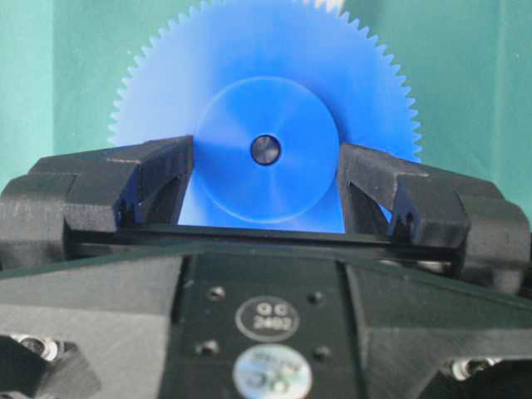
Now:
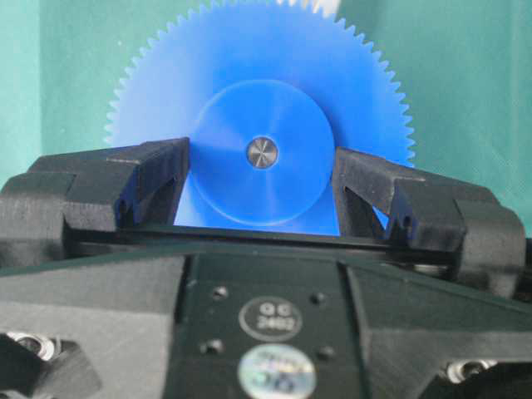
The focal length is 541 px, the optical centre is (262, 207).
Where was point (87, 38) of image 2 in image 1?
[98, 42]
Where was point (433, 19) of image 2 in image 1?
[437, 16]
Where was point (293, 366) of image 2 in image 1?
moved
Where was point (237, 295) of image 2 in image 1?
moved
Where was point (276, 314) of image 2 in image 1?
moved
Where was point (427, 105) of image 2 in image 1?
[433, 101]
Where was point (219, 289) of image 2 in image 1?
moved
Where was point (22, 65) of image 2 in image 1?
[34, 70]
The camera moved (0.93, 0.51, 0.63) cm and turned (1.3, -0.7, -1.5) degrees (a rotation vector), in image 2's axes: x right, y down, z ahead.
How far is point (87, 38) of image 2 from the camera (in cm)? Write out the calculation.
Match in image 1: (98, 42)
Lens distortion: small
Corrected for the turn = (98, 42) rotated by (-1.3, 0.7, 1.5) degrees = (110, 52)
Parallax in x = 110 - 87 = 23 px
Pixels from centre = 110 - 262 = -152 px
Depth = (focal length × move right - pixels from centre × move ahead) / parallax = (541 × 0.93 - (-152) × 0.63) / 23 = (503.13 - (-95.76)) / 23 = 598.89 / 23 = 26.0 cm
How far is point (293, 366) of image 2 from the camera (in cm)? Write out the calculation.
Match in image 1: it moved, so can't triangulate
Depth by eye ≈ 7.4 cm
